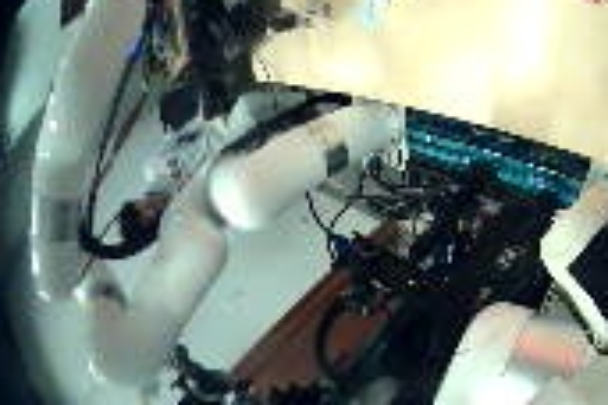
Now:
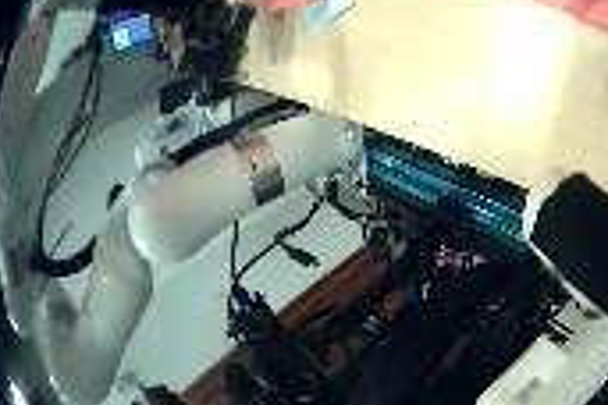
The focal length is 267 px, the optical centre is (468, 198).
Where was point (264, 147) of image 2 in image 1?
[331, 126]
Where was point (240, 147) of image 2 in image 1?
[312, 127]
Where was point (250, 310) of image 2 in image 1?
[352, 245]
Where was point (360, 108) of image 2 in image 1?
[414, 93]
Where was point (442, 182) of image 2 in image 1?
[471, 148]
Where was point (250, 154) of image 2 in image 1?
[321, 132]
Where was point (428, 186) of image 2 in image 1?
[459, 152]
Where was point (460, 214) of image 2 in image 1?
[488, 172]
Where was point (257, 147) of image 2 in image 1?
[325, 127]
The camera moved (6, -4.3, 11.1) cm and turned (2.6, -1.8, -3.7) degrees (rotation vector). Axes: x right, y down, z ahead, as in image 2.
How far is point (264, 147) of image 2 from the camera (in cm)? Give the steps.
In image 1: (331, 126)
Lens distortion: too large to triangulate
Estimated depth ≈ 27.9 cm
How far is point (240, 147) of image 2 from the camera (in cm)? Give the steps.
In image 1: (312, 127)
Lens distortion: too large to triangulate
Estimated depth ≈ 26.2 cm
